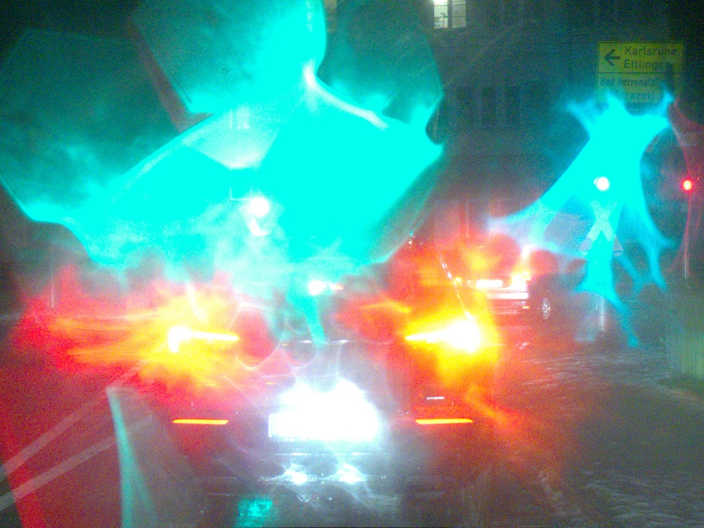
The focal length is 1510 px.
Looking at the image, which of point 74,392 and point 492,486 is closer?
point 492,486

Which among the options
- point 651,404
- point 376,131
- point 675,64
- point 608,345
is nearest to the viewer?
point 651,404

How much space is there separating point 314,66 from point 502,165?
6.86 meters

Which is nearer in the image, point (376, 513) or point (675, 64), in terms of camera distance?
point (376, 513)

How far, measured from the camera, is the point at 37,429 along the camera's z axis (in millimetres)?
12823

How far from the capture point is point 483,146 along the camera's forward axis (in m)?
47.6

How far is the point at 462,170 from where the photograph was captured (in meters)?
47.9

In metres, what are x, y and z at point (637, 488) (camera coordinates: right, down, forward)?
(1.73, 1.35, 9.16)

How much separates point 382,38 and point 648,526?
4147cm

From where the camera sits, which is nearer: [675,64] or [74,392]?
[74,392]

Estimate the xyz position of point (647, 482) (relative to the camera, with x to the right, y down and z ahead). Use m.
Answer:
(1.82, 1.34, 9.34)

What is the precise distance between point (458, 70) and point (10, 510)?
4002 centimetres

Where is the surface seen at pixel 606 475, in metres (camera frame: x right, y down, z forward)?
(1.63, 1.34, 9.66)

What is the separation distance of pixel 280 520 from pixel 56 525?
1.76 metres

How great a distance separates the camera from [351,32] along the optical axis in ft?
159

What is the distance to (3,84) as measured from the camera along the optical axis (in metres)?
68.4

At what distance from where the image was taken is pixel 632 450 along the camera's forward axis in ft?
35.1

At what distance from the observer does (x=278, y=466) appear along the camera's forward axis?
23.7ft

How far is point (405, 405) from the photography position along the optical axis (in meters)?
7.35

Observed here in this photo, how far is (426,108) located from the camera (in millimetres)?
47878

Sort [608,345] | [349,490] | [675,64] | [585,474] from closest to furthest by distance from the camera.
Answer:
[349,490] → [585,474] → [608,345] → [675,64]

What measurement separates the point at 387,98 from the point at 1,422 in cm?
3570

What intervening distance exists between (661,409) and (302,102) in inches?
1438
